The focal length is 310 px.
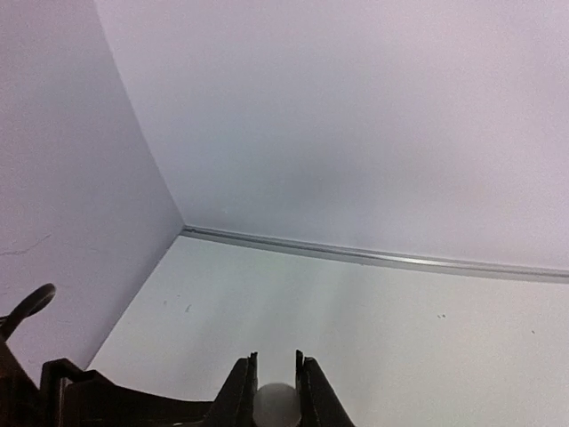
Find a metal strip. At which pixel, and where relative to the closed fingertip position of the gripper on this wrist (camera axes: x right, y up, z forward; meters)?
[372,259], offset (0.198, -0.044, 0.528)

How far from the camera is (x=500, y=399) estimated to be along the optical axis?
332 millimetres

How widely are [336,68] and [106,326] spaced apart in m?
0.68

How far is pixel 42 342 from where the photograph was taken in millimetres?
432

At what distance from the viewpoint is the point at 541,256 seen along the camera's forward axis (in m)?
0.48

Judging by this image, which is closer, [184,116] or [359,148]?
[359,148]

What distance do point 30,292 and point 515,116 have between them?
0.86 m

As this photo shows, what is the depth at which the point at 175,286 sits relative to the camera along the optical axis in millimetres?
655

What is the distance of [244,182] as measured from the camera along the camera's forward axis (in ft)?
2.10

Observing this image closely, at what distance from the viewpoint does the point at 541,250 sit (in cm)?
46.7

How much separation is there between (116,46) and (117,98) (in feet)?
0.38

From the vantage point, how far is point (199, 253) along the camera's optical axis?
725 mm

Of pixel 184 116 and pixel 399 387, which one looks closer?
pixel 399 387

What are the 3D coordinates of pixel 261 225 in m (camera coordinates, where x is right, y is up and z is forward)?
(-0.038, -0.026, 0.716)

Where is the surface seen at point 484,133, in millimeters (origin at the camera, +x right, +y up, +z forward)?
(318, 124, 387)

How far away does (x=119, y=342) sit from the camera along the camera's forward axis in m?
0.55

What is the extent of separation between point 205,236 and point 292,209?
0.871ft

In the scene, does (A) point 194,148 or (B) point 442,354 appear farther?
(A) point 194,148
